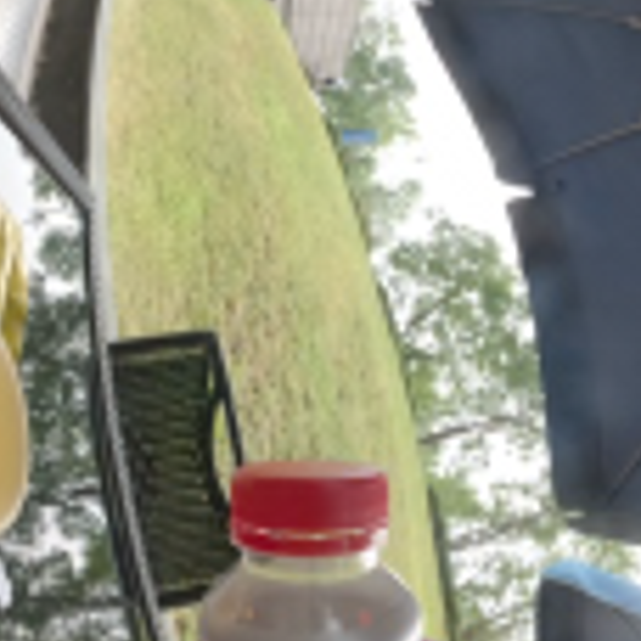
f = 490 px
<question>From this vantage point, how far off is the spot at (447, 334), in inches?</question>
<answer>It's about 199.0 inches away.</answer>
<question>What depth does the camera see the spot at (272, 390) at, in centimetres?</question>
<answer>It's about 351.9 centimetres away.</answer>
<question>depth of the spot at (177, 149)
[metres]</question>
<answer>Maybe 3.223 metres.</answer>
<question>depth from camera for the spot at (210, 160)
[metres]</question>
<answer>3.578 metres.</answer>
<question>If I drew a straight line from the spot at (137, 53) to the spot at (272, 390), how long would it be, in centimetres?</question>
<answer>Estimated: 277.3 centimetres.</answer>
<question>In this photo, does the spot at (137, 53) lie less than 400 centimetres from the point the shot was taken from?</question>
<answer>yes</answer>
